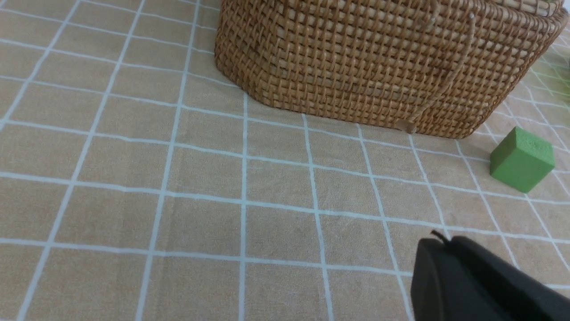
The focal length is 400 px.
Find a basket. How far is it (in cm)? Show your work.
Pixel: (410, 66)
Opposite edges: (218, 69), (528, 69)
Size in pixels = 528 - 218 = 310 px
Real size ≈ 23.9 cm
Distance = focal length * real size / size in pixels = 400 * 23.9 / 310 = 30.8 cm
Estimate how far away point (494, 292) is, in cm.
8.9
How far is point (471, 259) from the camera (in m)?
0.101
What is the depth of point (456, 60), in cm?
29.0
